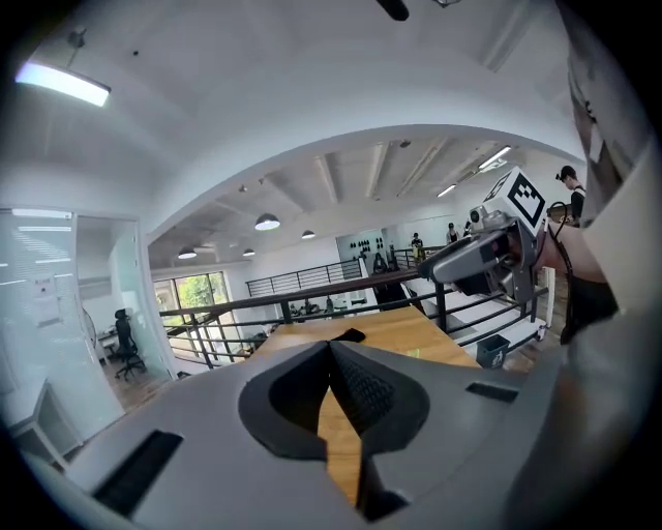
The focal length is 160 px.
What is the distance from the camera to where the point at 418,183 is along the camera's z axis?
5.003 meters

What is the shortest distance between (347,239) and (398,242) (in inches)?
92.90

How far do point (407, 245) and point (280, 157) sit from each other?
6516mm

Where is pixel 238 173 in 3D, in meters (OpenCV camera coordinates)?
(-0.805, -0.836, 1.185)

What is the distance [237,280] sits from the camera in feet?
22.631

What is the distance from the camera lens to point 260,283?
737.0 cm

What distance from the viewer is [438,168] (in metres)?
3.846

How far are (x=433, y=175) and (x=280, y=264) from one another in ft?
23.774

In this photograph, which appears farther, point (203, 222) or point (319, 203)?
point (319, 203)

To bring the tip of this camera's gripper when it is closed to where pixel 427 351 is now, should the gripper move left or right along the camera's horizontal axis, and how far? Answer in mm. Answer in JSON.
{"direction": "right", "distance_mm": 396}

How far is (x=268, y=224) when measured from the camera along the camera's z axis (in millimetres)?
2892

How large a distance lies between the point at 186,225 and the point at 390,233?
25.837 feet

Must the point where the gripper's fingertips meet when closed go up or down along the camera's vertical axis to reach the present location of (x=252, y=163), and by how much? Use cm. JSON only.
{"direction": "up", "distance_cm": 95.2}

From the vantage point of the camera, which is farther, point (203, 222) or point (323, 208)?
point (323, 208)

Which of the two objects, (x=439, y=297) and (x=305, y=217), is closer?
(x=439, y=297)

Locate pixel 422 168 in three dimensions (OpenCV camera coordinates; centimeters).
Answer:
(278.8, -283.3, 369.4)

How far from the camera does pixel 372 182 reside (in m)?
4.803

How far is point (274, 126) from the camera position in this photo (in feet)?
3.599

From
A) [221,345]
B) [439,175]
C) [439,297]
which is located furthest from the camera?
[221,345]

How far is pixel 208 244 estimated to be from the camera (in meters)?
4.245

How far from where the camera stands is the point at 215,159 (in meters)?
1.215

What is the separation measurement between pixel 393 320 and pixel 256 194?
4.607 metres

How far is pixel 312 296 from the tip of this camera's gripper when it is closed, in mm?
1155

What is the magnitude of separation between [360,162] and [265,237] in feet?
17.107

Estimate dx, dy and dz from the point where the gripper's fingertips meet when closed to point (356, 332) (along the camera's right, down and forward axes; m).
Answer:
(0.147, 0.305, 0.666)

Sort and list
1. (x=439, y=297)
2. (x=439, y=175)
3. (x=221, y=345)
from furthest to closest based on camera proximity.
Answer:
(x=221, y=345) → (x=439, y=175) → (x=439, y=297)

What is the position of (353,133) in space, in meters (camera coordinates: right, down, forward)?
(0.209, -1.054, 1.012)
